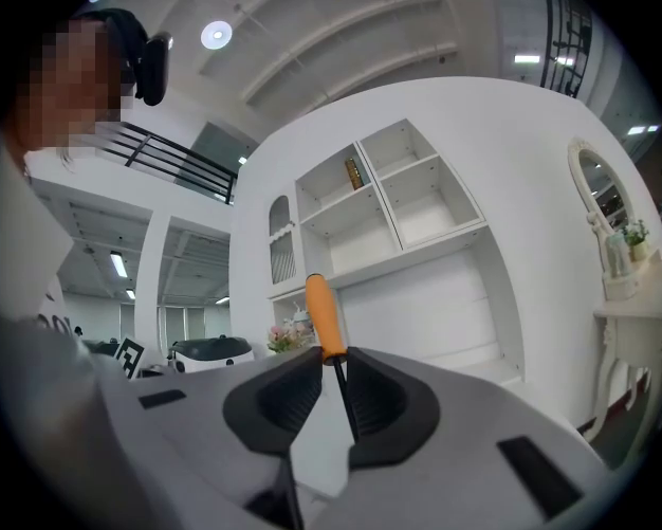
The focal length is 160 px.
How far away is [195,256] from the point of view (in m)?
2.495

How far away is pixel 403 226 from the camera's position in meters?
0.749

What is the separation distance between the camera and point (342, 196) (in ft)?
3.224

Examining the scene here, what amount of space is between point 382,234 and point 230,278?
1755mm

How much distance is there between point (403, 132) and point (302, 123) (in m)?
1.477

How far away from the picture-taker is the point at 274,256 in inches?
33.60

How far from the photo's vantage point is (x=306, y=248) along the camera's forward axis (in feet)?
2.509

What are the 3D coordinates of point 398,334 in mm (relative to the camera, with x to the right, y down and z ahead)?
(314, 327, 678)

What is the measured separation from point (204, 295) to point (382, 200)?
259.20 inches

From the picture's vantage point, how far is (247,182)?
6.292ft

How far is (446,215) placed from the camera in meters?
0.636

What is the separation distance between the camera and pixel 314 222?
80.6cm

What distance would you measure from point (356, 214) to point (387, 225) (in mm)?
171

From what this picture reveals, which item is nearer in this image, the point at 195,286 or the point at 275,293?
the point at 275,293

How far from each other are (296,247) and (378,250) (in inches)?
16.13

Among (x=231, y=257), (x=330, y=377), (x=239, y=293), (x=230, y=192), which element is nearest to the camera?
(x=330, y=377)

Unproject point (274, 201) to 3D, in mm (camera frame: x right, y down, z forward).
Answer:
(-362, -406, 953)

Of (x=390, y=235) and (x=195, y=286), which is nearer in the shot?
(x=390, y=235)

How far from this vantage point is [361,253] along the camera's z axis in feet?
2.779

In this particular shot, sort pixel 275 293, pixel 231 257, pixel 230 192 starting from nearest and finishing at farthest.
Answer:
pixel 275 293
pixel 231 257
pixel 230 192

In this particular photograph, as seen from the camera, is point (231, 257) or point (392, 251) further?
point (231, 257)

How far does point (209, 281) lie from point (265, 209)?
4240mm

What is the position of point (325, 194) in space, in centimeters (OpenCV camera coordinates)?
(-4.0, -48.5, 103.9)
